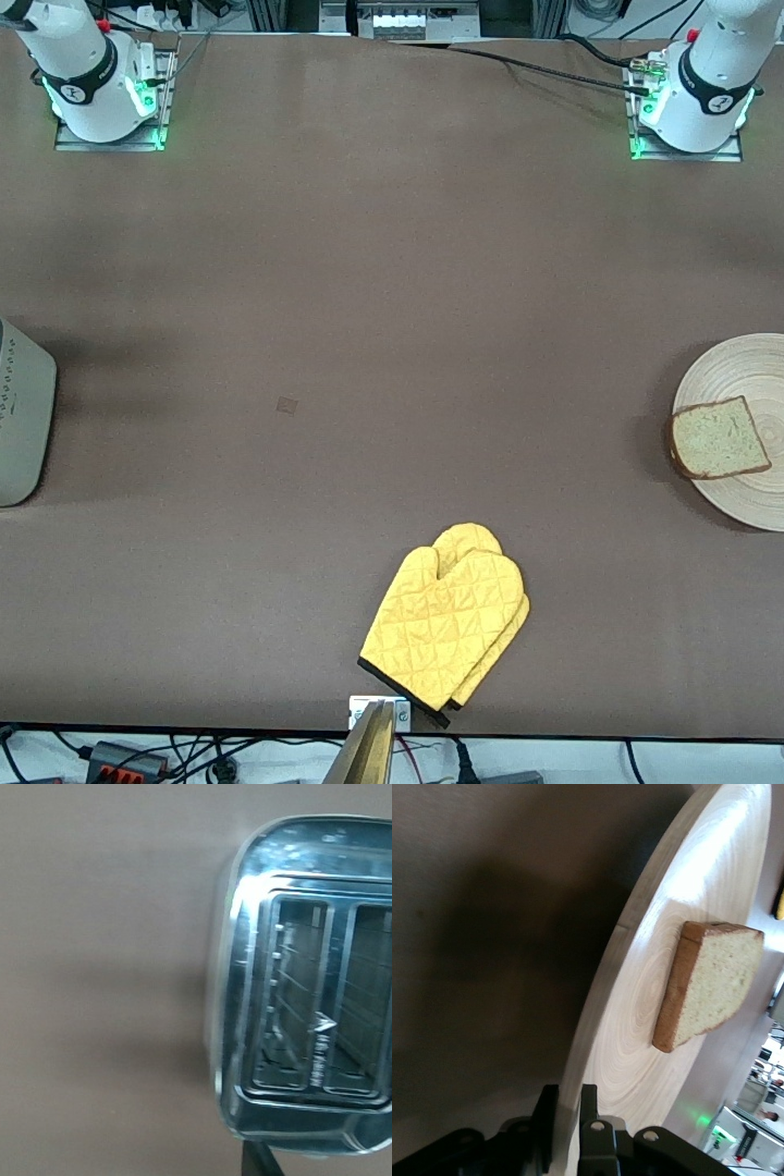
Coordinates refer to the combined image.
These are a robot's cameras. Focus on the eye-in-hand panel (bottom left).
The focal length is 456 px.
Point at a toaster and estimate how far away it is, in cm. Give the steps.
Location: (332, 1006)
Endpoints: (320, 1153), (338, 816)
Apparent size = √((338 − 320)² + (1153 − 816)²) = 337 px
Actual size ≈ 24.7 cm
Distance from the camera = focal length × actual size ÷ apparent size = 456 × 24.7 ÷ 337 = 33.4 cm
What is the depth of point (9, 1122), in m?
0.565
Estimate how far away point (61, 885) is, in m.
0.508
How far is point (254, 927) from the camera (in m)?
0.321
